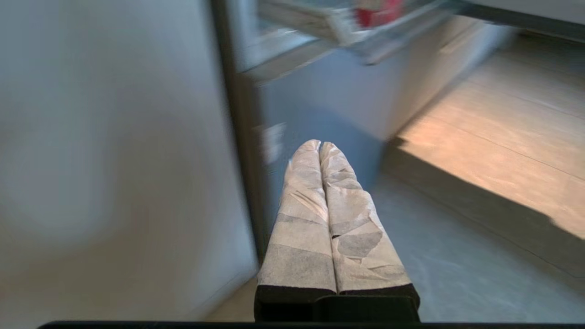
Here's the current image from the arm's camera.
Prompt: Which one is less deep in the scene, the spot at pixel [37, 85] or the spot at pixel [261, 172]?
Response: The spot at pixel [37, 85].

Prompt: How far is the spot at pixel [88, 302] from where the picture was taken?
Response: 58.7 cm.

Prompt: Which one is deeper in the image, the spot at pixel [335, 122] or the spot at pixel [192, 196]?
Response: The spot at pixel [335, 122].

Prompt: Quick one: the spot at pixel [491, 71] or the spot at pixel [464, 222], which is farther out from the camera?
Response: The spot at pixel [491, 71].

